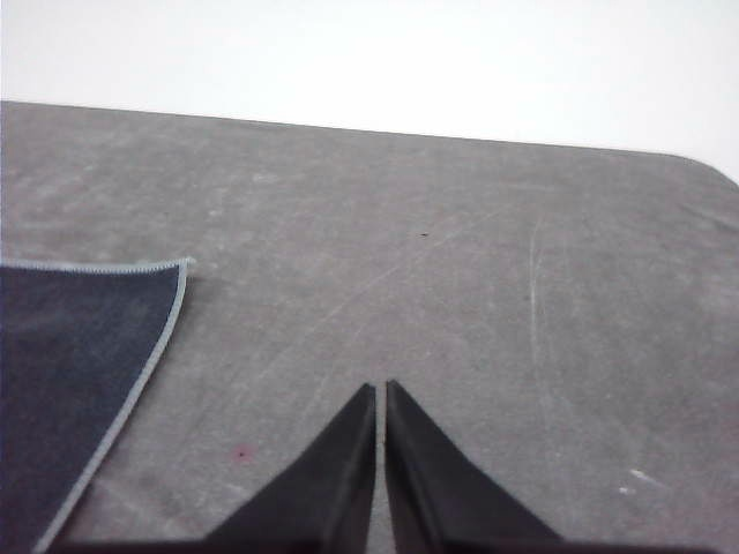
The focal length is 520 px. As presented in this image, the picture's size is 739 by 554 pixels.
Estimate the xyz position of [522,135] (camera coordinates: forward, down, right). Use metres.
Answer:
(0.699, -0.187, 0.191)

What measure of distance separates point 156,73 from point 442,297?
530mm

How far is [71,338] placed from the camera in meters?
0.310

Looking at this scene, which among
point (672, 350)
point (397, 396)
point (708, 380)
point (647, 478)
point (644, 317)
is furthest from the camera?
point (644, 317)

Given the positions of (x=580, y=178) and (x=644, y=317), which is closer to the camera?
(x=644, y=317)

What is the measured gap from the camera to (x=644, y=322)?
367 mm

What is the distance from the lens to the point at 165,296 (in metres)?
0.350

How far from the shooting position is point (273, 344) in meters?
0.320

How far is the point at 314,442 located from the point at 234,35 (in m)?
0.668

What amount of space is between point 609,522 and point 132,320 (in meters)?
0.286

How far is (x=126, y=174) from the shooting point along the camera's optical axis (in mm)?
524

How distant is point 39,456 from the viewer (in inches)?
9.50

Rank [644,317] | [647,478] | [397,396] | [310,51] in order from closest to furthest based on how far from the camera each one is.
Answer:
[397,396], [647,478], [644,317], [310,51]

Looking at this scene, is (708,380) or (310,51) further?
(310,51)

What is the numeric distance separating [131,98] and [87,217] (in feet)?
1.077

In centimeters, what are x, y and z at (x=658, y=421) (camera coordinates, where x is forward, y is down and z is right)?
(28.7, 8.0, 15.3)

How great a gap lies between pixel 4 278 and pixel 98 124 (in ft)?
1.176

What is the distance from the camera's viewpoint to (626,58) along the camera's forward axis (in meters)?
0.642

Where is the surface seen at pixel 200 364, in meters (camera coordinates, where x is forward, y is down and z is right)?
(0.302, 0.051, -0.103)

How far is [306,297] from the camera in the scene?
0.365 metres

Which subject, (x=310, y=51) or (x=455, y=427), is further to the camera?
(x=310, y=51)

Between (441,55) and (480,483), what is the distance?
651mm

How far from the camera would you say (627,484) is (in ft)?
0.825
